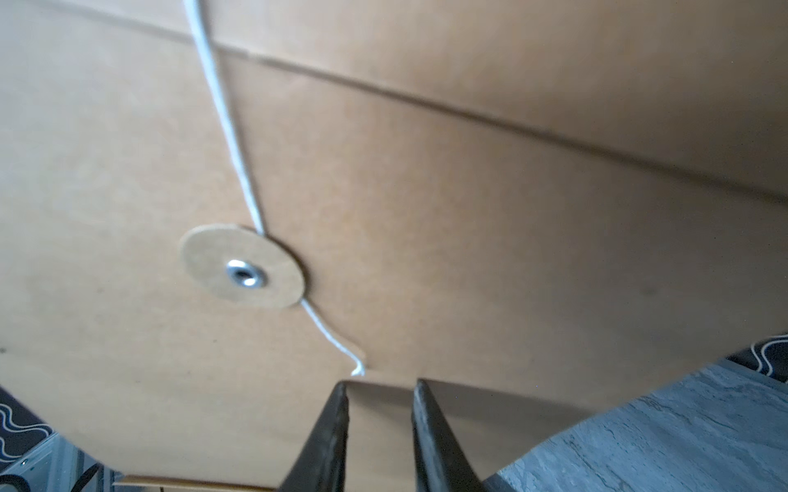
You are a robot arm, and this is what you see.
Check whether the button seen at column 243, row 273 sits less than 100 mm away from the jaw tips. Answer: yep
